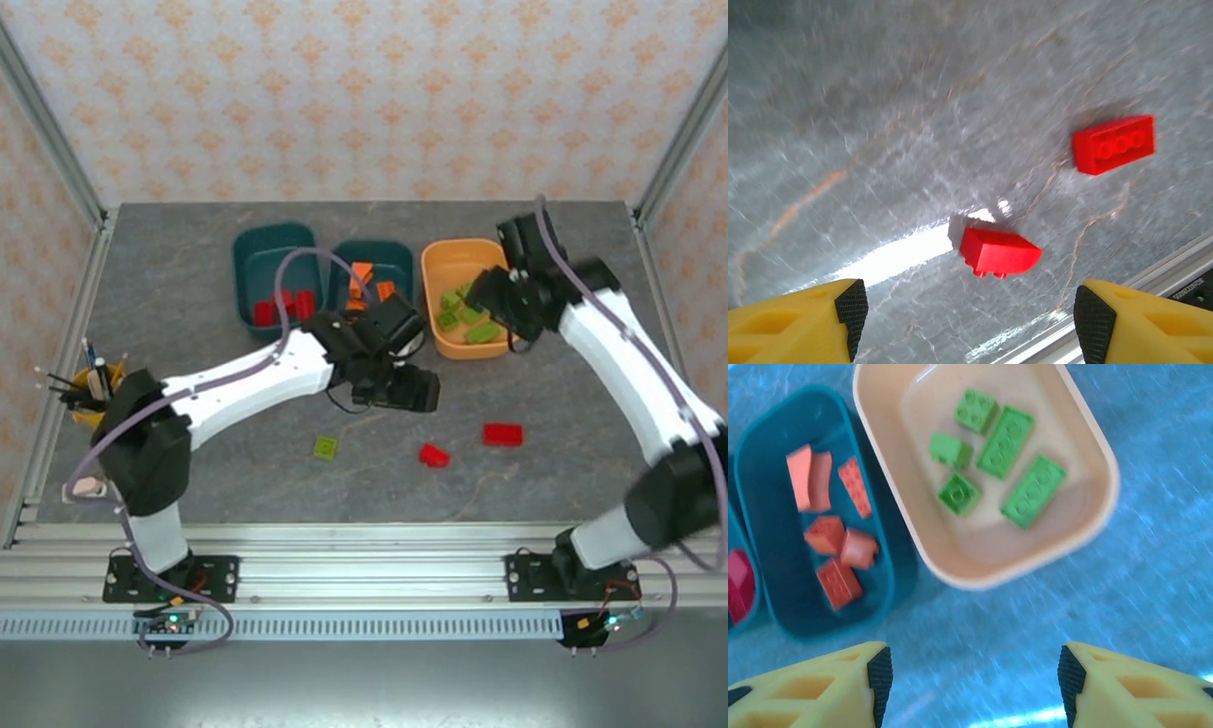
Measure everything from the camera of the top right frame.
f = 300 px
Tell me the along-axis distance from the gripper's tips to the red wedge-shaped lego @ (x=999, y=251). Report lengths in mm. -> 85 mm
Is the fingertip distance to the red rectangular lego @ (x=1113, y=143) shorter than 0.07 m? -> no
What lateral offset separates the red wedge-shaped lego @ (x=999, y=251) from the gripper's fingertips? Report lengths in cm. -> right by 1.9 cm
